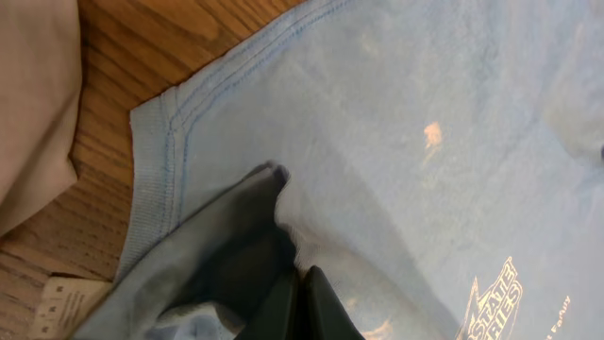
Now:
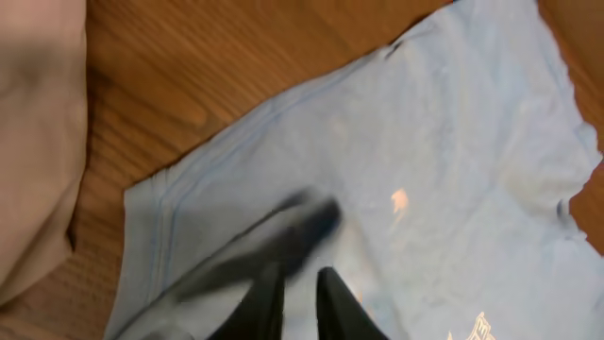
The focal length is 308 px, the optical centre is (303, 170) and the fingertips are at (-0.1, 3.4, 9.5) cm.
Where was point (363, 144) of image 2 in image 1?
[396, 68]
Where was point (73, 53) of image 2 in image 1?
out of view
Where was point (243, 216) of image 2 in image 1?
[263, 145]
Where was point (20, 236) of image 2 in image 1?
[17, 149]
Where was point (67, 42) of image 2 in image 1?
out of view
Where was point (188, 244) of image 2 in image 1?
[203, 172]
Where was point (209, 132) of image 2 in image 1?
[222, 48]
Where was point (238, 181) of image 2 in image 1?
[257, 104]
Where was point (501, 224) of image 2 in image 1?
[540, 165]
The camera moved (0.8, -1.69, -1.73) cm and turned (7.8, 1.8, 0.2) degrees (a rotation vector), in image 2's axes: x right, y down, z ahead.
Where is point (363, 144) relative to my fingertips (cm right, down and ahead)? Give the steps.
Match in image 1: (396, 68)
Lens distortion: small
Corrected for the turn = (396, 68) rotated by (-7.8, -1.8, -0.2) degrees = (382, 113)
Shift in y = 113 − 144 = -31 px
Pixels from centre = 113 − 170 = -57 px
Depth = (focal length × move down − pixels from centre × move ahead) ÷ shift = (308 × (-1.69) − (-57) × (-1.73)) ÷ (-31) = (-520.52 − 98.61) ÷ (-31) = -619.13 ÷ (-31) = 20.0 cm
Right of the camera = (x − centre x) × depth ÷ focal length = (363 − 303) × 20.0 ÷ 308 = 3.9 cm
Down from the camera = (y − centre y) × depth ÷ focal length = (144 − 170) × 20.0 ÷ 308 = -1.7 cm
Offset = (right, down, depth) − fingertips = (3.9, -1.7, 20.0) − (-0.1, 3.4, 9.5) = (4.0, -5.1, 10.5) cm
Between the fingers? no
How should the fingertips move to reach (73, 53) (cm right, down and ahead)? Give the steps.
Match in image 1: out of view, so can't triangulate
Estimated depth ≈ 12.1 cm
Right of the camera ≈ -9.2 cm
Down from the camera ≈ -4.7 cm
Offset = (right, down, depth) − fingertips = (-9.2, -4.7, 12.1) − (-0.1, 3.4, 9.5) = (-9.1, -8.1, 2.6) cm
Between the fingers? no
